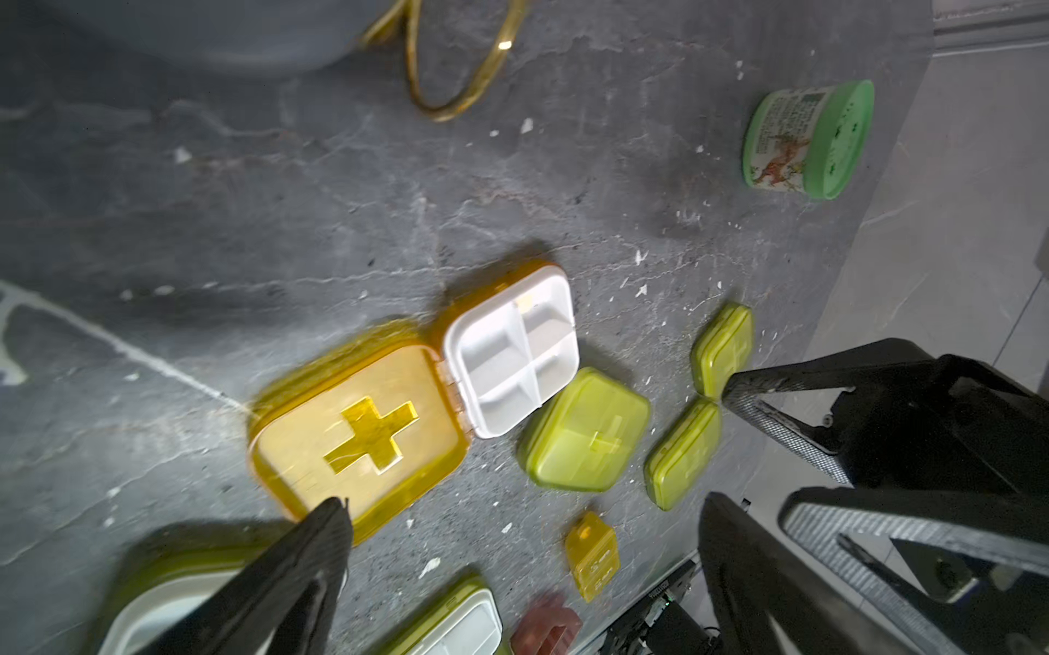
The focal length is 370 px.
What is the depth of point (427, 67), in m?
0.121
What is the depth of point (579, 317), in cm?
20.9
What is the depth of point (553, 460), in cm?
20.2
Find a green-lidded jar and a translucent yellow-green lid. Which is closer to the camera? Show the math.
Green-lidded jar: pixel (810, 126), depth ≈ 22.5 cm
Translucent yellow-green lid: pixel (723, 349), depth ≈ 30.2 cm
Compare the depths: 22.5 < 30.2
Closer: green-lidded jar
